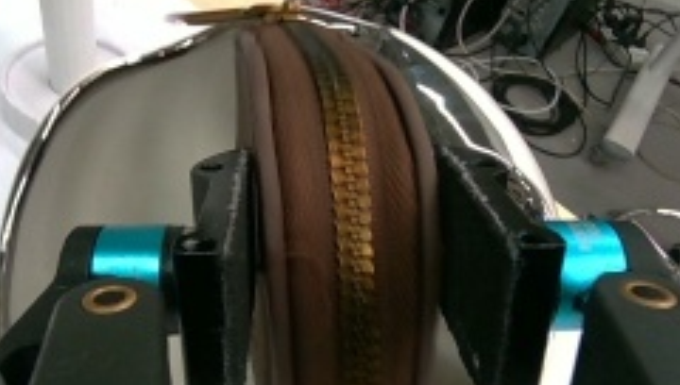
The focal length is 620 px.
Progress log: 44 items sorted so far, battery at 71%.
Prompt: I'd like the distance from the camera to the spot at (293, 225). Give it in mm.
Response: 98 mm

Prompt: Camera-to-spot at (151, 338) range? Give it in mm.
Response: 64 mm

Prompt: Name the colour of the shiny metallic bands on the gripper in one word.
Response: Blue

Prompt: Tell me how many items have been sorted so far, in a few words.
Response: 44 items

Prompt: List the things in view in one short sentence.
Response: A brown zippered pouch, a large shiny-rimmed bowl, black gripper jaws and a tangle of cables are in view.

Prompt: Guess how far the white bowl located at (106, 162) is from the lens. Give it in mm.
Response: 158 mm

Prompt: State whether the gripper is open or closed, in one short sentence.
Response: The gripper is partly open, with its jaws on either side of a brown zippered item.

